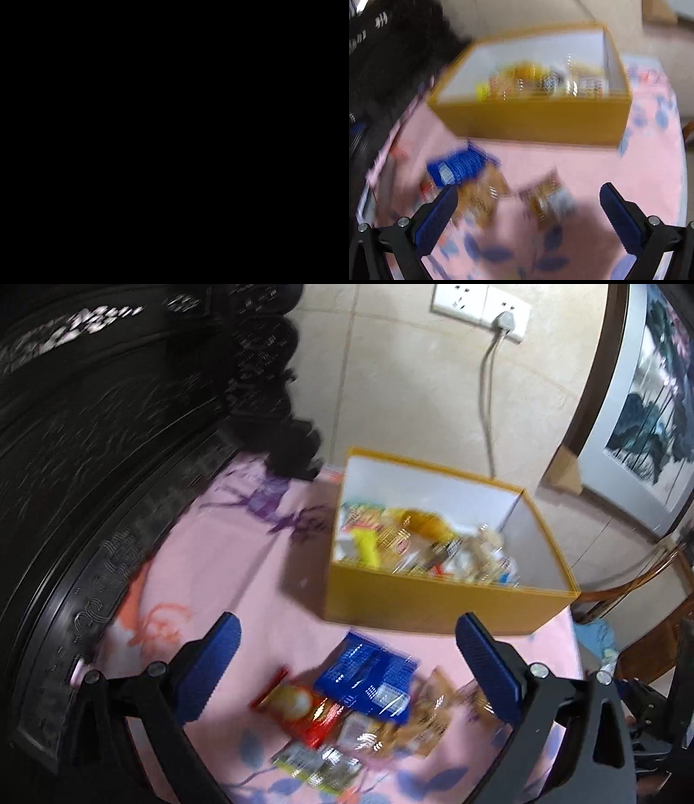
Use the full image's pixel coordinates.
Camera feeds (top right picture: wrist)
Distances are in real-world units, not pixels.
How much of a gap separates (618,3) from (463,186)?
1.740 ft

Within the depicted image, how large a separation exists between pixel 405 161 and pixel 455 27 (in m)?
0.490

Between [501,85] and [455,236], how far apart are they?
327 millimetres

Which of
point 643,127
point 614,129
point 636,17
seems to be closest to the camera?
point 614,129

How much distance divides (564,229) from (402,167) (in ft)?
1.354

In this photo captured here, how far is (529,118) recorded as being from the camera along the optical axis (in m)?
0.232

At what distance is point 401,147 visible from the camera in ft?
1.353

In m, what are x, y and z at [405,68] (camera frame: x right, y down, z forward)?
(-0.398, -0.237, 0.447)

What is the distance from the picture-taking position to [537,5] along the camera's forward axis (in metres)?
0.359

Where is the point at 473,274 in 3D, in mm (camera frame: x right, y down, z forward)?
(-79, 215, 204)

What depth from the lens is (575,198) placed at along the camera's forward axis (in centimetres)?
23.4

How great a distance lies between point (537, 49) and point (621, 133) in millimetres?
278

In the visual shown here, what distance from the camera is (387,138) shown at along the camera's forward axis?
398 mm

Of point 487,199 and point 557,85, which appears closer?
point 487,199

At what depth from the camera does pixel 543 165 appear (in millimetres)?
280

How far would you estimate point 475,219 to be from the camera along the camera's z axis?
0.816ft

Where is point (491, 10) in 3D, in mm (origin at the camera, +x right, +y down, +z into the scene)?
(-98, -396, 411)

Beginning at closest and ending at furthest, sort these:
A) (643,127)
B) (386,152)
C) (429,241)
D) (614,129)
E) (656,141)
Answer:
(429,241) < (614,129) < (656,141) < (643,127) < (386,152)

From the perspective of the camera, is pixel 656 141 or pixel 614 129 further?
pixel 656 141

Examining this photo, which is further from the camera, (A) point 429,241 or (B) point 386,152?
(B) point 386,152

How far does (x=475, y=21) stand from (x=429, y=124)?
368mm

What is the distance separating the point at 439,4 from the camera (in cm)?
35.1

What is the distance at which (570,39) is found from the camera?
0.318 m
